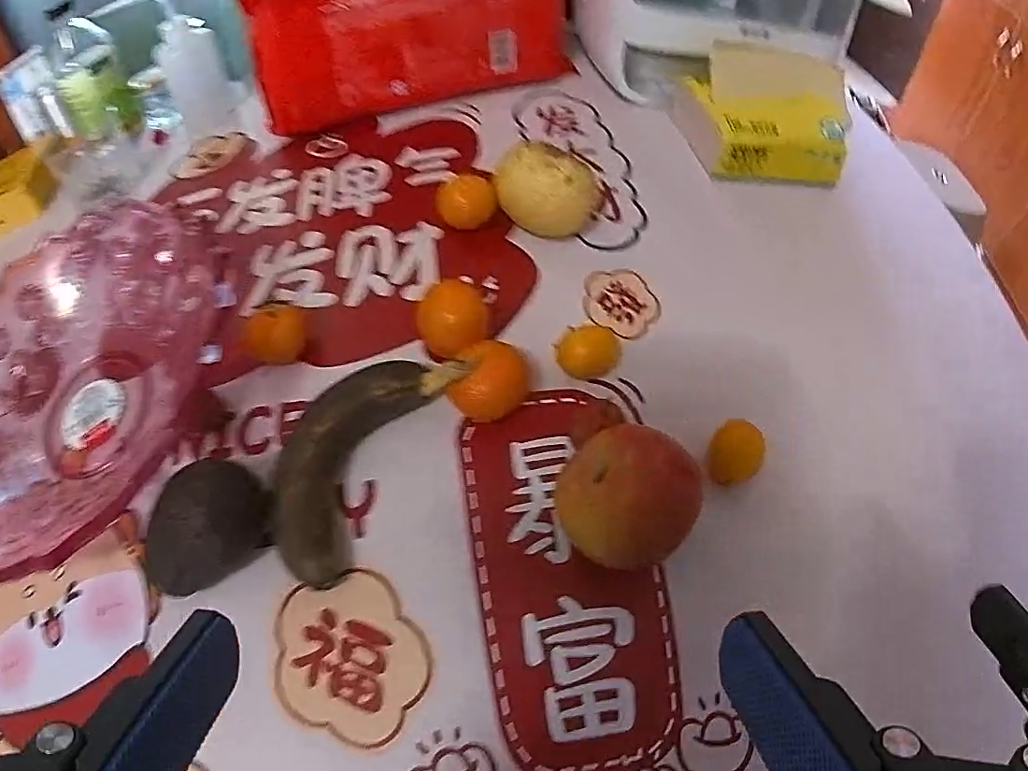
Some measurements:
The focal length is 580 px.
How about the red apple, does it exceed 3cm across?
Yes
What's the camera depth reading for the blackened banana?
29.6cm
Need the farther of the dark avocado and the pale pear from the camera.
The pale pear
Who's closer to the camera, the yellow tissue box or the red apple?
The red apple
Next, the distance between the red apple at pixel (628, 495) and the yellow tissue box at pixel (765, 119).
36.0cm
